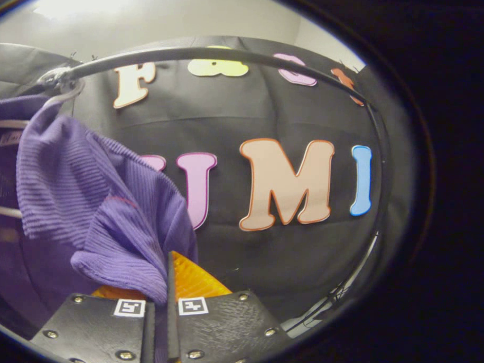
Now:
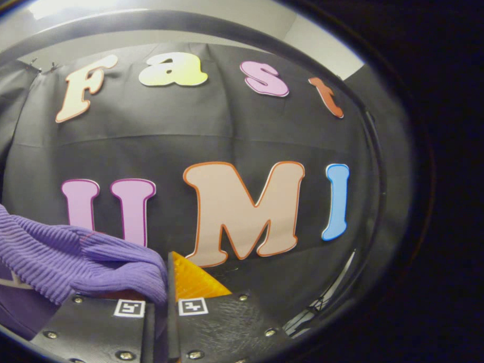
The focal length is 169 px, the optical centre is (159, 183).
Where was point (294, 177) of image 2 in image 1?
[326, 154]
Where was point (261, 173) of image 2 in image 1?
[299, 149]
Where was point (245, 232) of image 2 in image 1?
[288, 199]
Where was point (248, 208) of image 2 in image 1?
[291, 178]
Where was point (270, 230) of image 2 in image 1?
[308, 198]
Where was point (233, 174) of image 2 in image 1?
[278, 148]
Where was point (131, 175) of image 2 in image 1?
[194, 150]
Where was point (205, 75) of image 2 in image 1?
[246, 67]
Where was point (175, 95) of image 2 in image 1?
[223, 84]
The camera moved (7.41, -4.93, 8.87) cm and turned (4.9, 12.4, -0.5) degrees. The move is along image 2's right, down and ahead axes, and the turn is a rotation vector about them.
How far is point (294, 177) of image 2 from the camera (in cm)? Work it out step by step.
Match in image 1: (326, 154)
Lens distortion: too large to triangulate
Estimated depth ≈ 35.9 cm
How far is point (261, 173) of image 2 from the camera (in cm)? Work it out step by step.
Match in image 1: (299, 149)
Lens distortion: too large to triangulate
Estimated depth ≈ 38.2 cm
